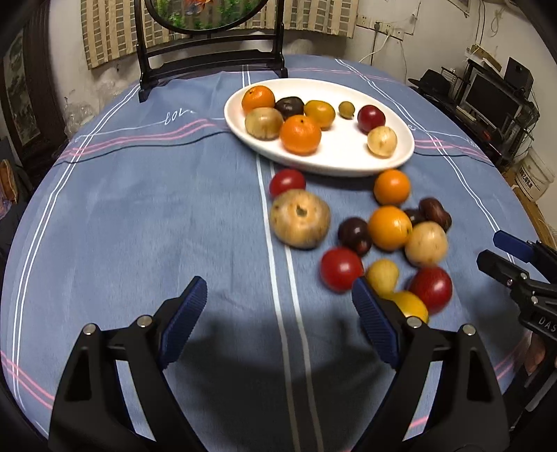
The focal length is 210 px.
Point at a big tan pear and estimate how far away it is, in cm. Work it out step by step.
Position in the image: (299, 219)
Edge pixels: (270, 209), (328, 228)
Span in pixels = √((328 - 270)² + (228 - 209)²) = 61 px
Physical span ≈ 4.5 cm
Distance = focal length × physical span / span in pixels = 210 × 4.5 / 61 = 15.5 cm
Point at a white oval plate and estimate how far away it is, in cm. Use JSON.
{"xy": [400, 158], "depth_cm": 19.7}
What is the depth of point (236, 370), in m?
0.11
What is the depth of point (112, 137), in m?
0.25
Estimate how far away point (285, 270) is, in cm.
15.4
